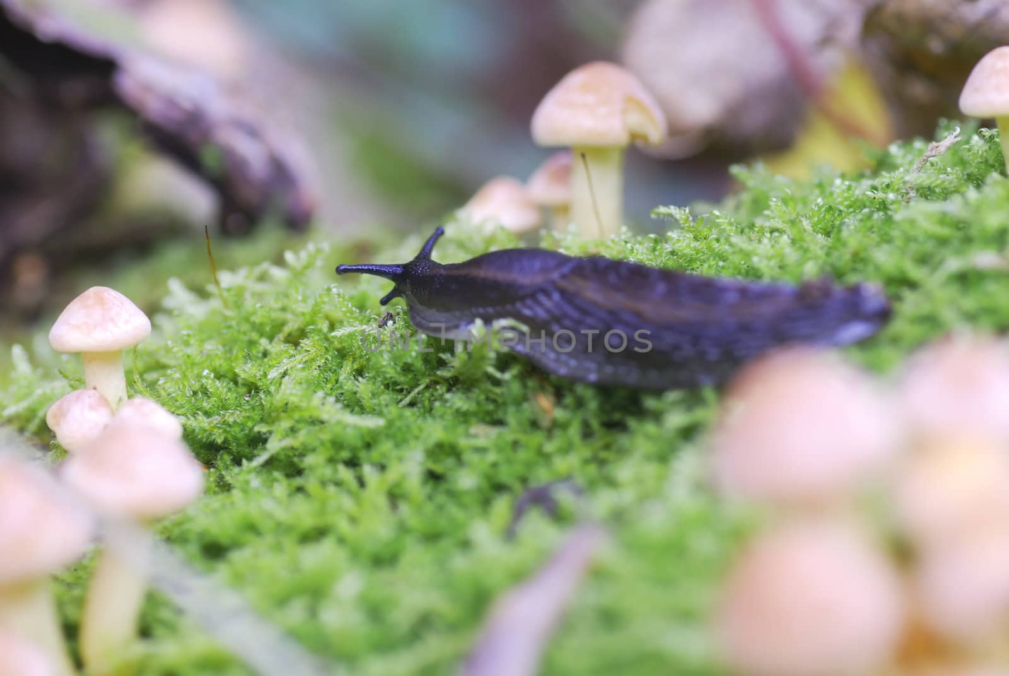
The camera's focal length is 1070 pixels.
1. Checking: how far is the mushroom cap at [802, 430] from my camera right now? Use centimetres.
9.2
2. The mushroom cap at [802, 430]: how wide? Use centimetres.
1.6
3. What's the depth to the pale mushroom at [135, 496]? Use centimetres.
10.8
4. gripper aperture needed for the pale mushroom at [135, 496]? Use centimetres.
1.4
